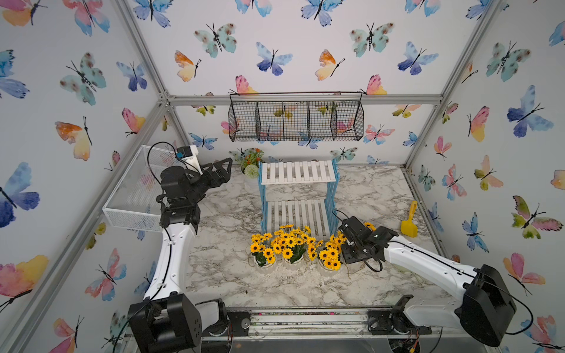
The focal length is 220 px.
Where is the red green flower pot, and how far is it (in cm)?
(249, 168), 99.3 cm
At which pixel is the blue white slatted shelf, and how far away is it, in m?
(303, 194), 1.114 m
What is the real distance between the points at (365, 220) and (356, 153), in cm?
38.8
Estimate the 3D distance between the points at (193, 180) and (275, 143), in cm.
60.3
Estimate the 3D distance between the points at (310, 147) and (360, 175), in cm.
30.8
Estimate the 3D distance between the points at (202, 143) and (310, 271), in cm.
83.1
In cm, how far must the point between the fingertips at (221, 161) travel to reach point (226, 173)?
7.9
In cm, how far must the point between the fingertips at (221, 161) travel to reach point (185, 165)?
13.4
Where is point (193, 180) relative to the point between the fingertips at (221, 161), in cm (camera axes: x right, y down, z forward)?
-4.4, 6.7, -10.8
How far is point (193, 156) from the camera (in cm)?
64.4
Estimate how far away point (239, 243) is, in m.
0.948
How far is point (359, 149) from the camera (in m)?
1.202
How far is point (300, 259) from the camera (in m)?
0.823
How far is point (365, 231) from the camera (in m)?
0.655
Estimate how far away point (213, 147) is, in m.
1.183
